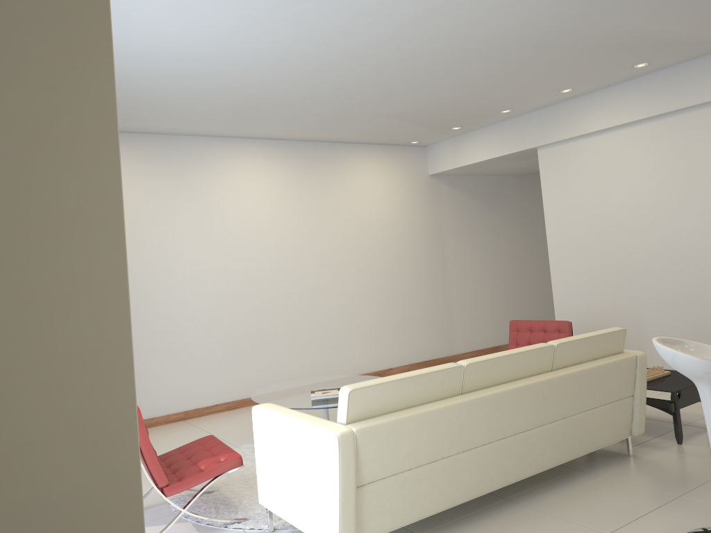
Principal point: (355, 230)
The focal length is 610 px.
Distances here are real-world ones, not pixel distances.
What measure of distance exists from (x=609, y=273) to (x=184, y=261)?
473cm

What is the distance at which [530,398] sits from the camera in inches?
144

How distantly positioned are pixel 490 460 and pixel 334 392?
199 centimetres

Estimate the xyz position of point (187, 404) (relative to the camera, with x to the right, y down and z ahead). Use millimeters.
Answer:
(-1849, 1920, 6780)

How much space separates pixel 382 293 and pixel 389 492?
5.32 meters

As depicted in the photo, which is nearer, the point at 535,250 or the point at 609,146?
the point at 609,146

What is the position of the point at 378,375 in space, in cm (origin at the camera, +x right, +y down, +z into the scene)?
(31, 194, 821)

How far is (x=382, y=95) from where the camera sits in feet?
20.2

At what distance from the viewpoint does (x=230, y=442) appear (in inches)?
223

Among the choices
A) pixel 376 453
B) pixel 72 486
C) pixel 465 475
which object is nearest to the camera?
pixel 72 486

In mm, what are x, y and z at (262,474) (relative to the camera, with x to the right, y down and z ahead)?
(-540, 1424, 3583)

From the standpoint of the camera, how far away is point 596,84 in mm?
6461

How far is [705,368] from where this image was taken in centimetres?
282

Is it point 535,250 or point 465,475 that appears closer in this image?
point 465,475

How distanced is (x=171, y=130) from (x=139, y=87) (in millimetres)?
1571

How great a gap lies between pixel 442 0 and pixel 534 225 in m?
6.86

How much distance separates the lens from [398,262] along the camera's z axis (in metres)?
8.60

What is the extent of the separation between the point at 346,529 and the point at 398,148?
6.46 metres

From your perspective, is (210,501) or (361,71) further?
(361,71)

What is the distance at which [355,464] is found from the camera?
2929mm

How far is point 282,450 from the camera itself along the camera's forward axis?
335 cm

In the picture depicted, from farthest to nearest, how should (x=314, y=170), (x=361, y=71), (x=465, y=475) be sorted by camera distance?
(x=314, y=170)
(x=361, y=71)
(x=465, y=475)

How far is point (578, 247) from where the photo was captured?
710cm
